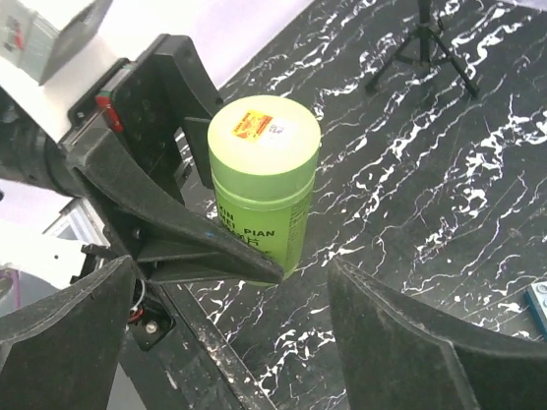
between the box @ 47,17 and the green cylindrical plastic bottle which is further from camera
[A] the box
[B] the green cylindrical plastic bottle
B

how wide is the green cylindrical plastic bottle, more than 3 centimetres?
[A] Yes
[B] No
A

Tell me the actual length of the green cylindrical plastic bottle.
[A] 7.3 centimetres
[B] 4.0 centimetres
A

